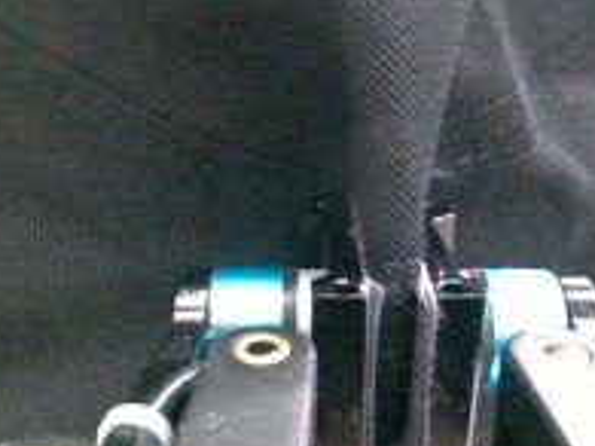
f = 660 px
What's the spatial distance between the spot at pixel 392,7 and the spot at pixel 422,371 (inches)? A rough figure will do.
2

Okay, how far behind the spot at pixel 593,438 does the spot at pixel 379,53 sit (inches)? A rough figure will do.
1

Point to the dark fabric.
38,80

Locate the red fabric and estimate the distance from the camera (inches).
no red fabric in view

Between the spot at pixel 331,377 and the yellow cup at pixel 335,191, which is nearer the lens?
no yellow cup visible

